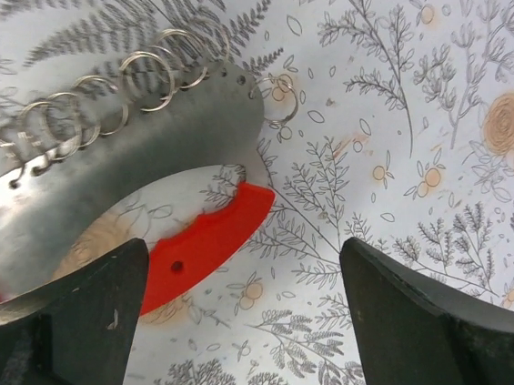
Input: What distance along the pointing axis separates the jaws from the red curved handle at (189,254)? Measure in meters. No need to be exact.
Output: 0.02
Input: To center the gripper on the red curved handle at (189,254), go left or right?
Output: left
